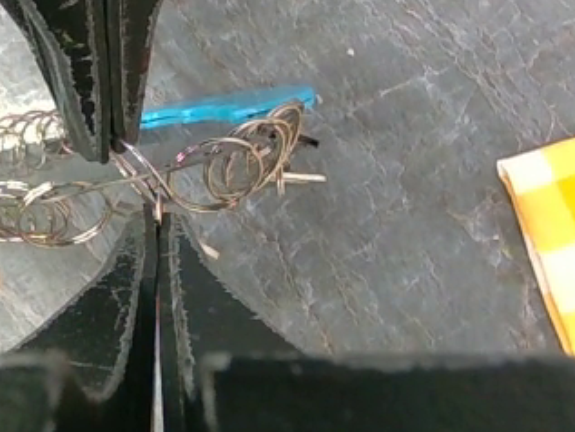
Prompt: What's the camera's distance to pixel (x=521, y=89)?
Response: Approximately 0.326 m

Prompt: What's the camera depth reading for pixel (x=545, y=287)?
Response: Approximately 0.313 m

Prompt: Determine the distance from pixel (x=521, y=89) to pixel (x=548, y=220).
Response: Approximately 0.059 m

Prompt: Please determine how far apart pixel (x=545, y=287) and pixel (x=289, y=22) are.
Response: Approximately 0.154 m

Prompt: Please tell me the depth of pixel (x=548, y=220) as seen from the camera.
Response: Approximately 0.312 m

